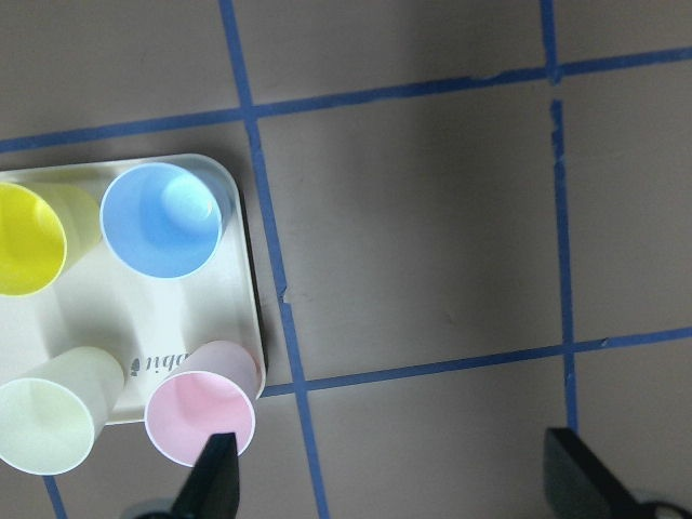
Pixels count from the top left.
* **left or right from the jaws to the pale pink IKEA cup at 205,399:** left
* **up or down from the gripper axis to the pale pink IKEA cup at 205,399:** down
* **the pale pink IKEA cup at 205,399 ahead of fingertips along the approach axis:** 10.5 inches
